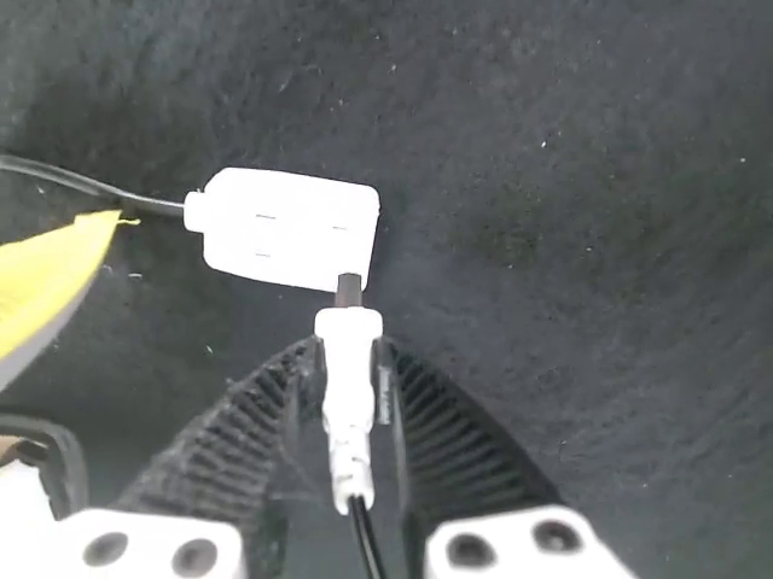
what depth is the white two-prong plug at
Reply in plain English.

Looks like 12.5 centimeters.

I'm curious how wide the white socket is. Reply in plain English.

I'd estimate 3.4 centimeters.

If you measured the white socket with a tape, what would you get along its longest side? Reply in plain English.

I'd guess 5.7 centimeters.

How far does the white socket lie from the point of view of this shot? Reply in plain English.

It's 15.8 centimeters away.

